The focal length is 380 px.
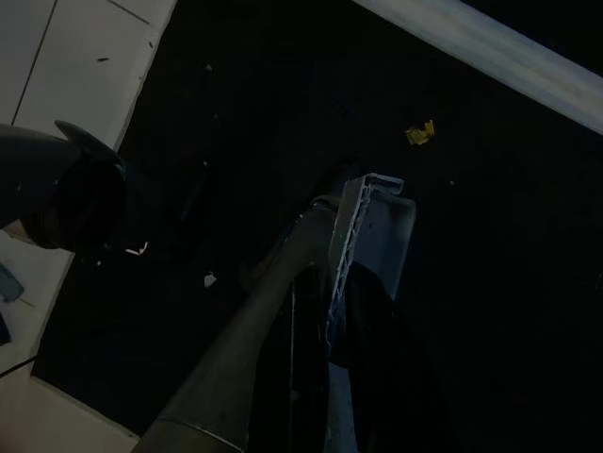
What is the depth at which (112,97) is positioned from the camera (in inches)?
25.10

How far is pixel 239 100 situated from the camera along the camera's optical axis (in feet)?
2.042

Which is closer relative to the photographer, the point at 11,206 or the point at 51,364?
the point at 11,206

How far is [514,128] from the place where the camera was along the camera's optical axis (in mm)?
583

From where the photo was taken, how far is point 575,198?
1.949 feet

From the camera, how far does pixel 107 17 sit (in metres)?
0.616

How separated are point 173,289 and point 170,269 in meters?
0.037

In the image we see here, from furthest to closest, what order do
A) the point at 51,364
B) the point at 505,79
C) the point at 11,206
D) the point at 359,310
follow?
the point at 51,364 > the point at 505,79 > the point at 11,206 > the point at 359,310

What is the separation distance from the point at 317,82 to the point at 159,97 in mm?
260

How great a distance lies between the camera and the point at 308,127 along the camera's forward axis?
2.044 ft

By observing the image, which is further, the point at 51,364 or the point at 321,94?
the point at 51,364

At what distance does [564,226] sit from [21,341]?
1015 mm

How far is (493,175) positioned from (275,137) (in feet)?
1.149

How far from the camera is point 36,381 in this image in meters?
0.775

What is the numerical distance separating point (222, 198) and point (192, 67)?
0.701ft

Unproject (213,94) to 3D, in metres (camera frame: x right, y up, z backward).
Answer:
(-0.146, 0.196, -0.612)

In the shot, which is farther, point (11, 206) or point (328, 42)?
point (328, 42)

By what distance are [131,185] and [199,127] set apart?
26.5 cm

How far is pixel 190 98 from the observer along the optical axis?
0.616 metres

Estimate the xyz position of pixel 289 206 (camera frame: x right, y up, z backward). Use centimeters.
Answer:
(-2.4, 1.9, -62.8)

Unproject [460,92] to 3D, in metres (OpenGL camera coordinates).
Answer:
(0.239, 0.190, -0.583)

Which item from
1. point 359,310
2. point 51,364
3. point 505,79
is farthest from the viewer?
point 51,364

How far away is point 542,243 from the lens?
601mm
